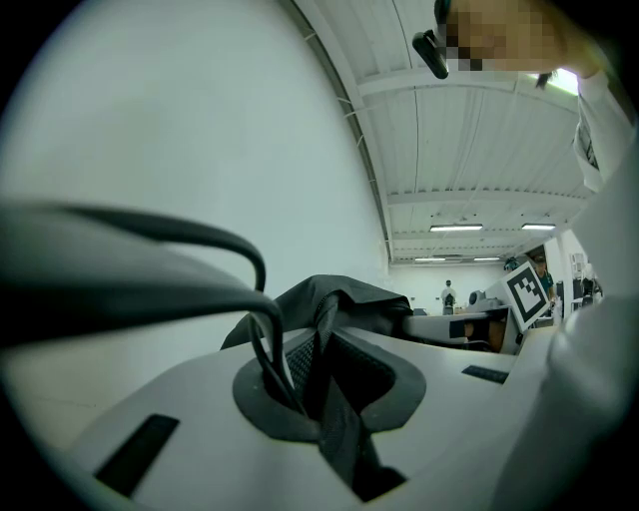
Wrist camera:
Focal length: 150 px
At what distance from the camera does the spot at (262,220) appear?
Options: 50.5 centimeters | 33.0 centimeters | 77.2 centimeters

33.0 centimeters

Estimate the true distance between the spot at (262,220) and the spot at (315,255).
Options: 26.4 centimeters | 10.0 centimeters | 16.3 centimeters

26.4 centimeters

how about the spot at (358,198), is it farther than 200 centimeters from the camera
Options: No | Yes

No

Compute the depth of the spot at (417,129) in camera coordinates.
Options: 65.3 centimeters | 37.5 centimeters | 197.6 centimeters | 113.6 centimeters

113.6 centimeters

